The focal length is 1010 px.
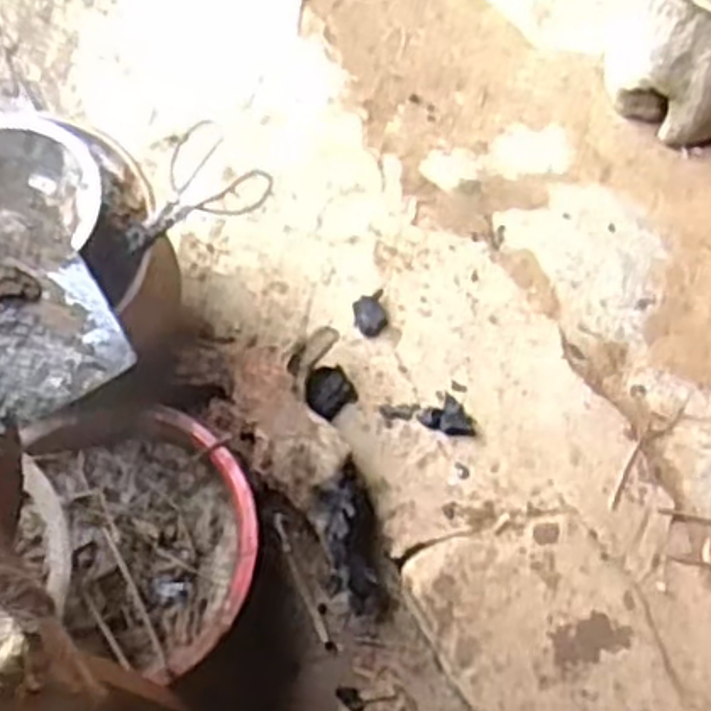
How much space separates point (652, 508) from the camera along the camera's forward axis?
1.108 meters

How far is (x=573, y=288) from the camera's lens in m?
1.214

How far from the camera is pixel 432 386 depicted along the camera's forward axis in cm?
115.7

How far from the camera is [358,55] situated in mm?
1323

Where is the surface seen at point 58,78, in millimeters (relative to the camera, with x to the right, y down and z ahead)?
(-413, -385, 1434)

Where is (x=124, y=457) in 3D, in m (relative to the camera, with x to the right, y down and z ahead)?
(-0.263, 0.117, 1.161)

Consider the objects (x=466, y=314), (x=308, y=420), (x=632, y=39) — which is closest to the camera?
(x=308, y=420)

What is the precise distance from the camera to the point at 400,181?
1.260m

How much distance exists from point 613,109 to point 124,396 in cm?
71.0

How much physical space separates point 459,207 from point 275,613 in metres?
0.536

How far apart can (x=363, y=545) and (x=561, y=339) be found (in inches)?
13.26

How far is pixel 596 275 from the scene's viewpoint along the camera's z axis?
1220mm

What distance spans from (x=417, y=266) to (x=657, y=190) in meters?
0.324

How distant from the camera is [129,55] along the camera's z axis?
1370mm

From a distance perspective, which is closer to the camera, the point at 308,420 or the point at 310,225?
the point at 308,420

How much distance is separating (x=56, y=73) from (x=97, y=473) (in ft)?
1.991

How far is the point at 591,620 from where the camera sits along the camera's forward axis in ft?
3.416

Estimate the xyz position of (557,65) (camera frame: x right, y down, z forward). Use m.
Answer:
(0.265, -0.380, 1.315)

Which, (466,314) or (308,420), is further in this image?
(466,314)

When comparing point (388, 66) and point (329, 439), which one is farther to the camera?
point (388, 66)

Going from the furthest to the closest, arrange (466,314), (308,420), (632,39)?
(632,39)
(466,314)
(308,420)

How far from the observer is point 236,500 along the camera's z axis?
109.5cm

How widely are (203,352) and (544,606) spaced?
1.511 ft
